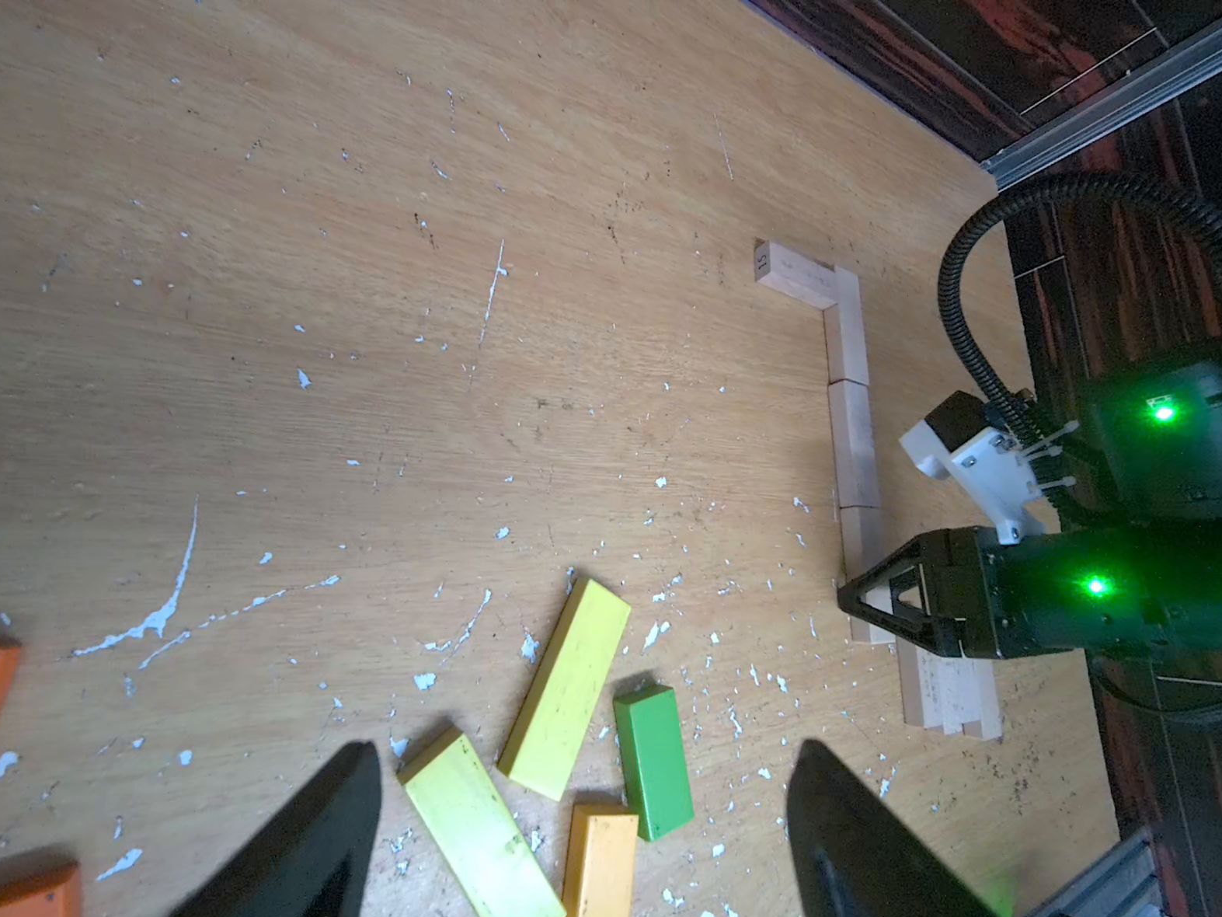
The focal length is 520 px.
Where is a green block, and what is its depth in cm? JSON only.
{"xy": [650, 733], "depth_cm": 26.1}
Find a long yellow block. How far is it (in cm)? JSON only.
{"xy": [541, 749], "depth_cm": 23.3}
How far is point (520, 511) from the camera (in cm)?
26.1
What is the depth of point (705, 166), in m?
0.378
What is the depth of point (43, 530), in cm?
17.4
